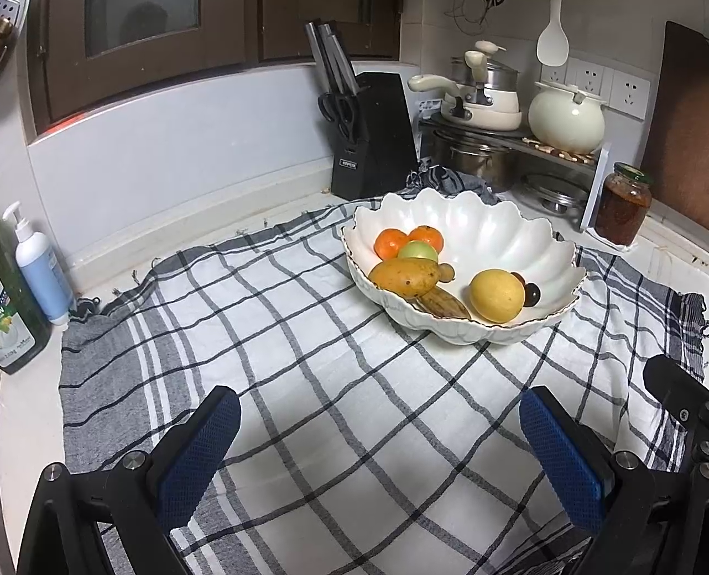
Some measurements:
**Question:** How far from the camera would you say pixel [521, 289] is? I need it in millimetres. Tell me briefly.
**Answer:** From where the picture was taken, pixel [521, 289] is about 318 millimetres away.

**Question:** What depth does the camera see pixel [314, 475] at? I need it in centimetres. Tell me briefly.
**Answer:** Measured from the camera, pixel [314, 475] is 23.1 centimetres away.

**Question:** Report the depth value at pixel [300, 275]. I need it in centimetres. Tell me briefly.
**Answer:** Measured from the camera, pixel [300, 275] is 43.3 centimetres away.

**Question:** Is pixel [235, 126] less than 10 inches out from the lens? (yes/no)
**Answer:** no

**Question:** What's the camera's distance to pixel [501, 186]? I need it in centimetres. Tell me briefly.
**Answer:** The z-distance from the camera to pixel [501, 186] is 64.9 centimetres.

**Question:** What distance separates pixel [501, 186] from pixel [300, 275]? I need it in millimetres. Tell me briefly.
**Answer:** The segment joining pixel [501, 186] and pixel [300, 275] has a length of 477 millimetres.

